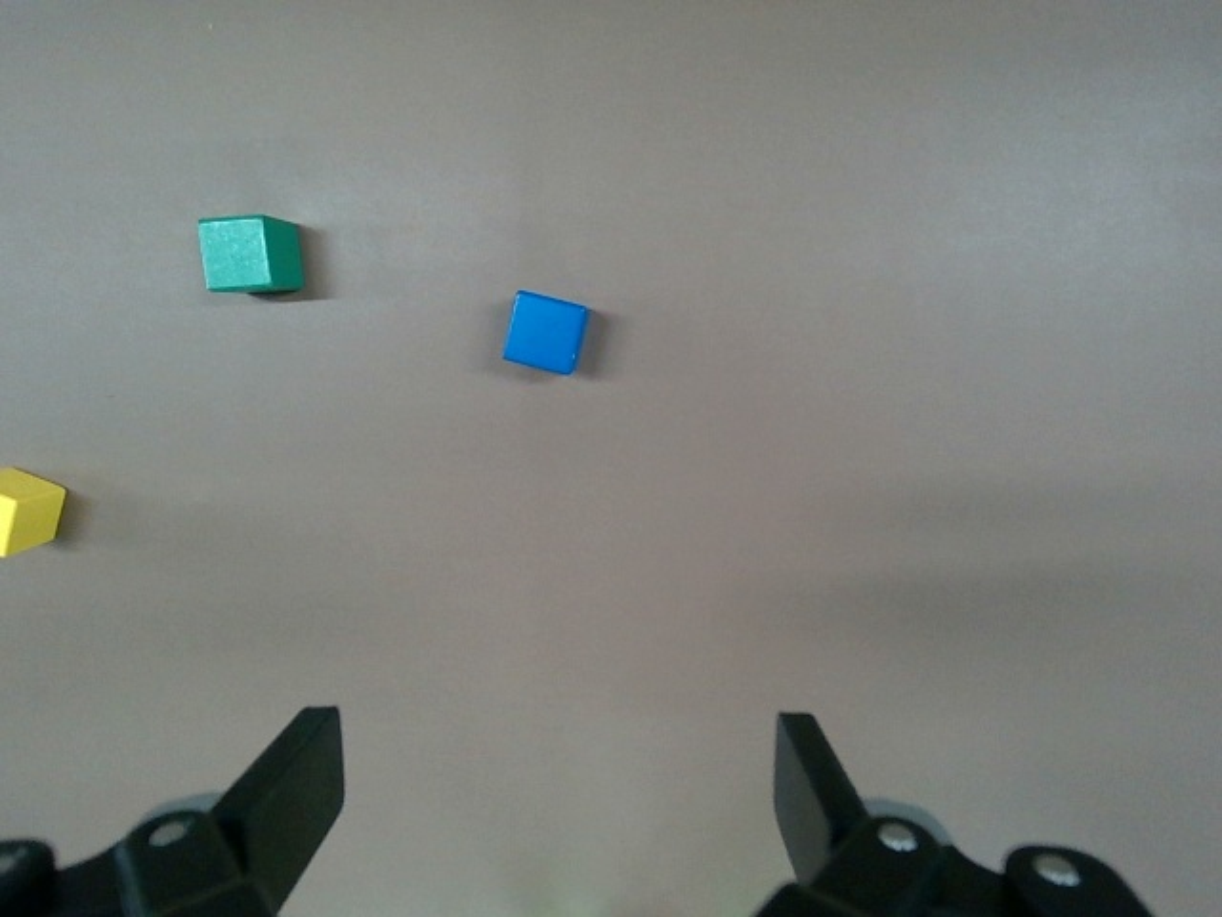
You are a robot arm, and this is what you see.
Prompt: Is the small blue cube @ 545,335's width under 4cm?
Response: no

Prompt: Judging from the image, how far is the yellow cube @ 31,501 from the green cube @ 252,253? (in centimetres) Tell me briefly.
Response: Just about 26.9cm.

